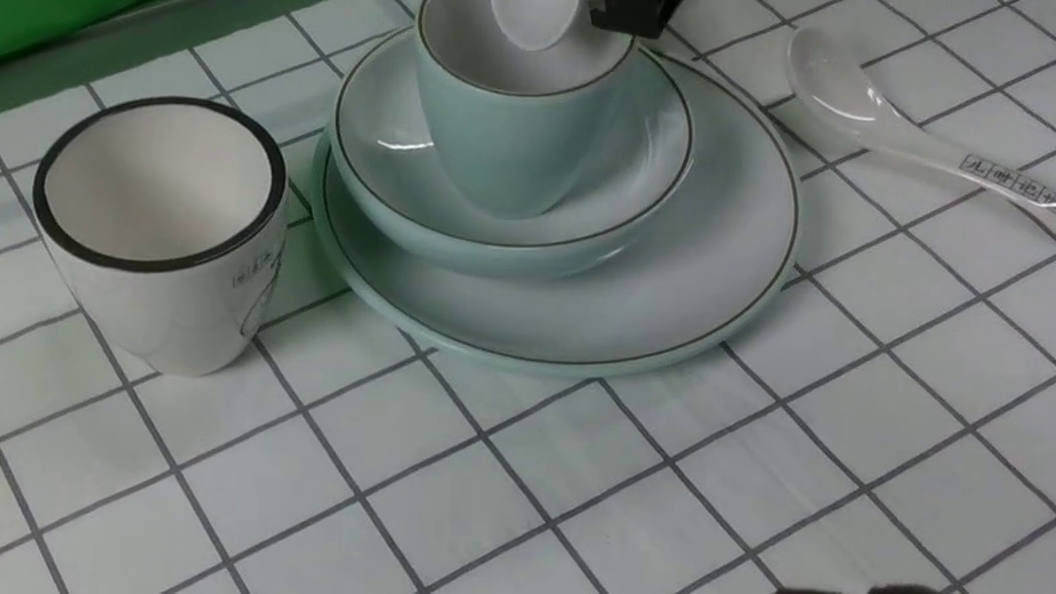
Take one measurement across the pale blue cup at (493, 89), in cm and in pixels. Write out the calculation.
Real size: about 6.7 cm
Endpoints: (417, 49), (596, 143)
Size in pixels = sqrt((596 - 417)^2 + (143 - 49)^2) = 202 px
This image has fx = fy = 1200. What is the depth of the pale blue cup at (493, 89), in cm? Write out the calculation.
Depth = focal length * real size / size in pixels = 1200 * 6.7 / 202 = 39.8 cm
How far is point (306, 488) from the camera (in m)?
0.39
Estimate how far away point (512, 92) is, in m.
0.37
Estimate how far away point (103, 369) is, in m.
0.42
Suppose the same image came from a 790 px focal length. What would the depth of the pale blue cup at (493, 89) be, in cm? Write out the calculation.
Depth = focal length * real size / size in pixels = 790 * 6.7 / 202 = 26.2 cm
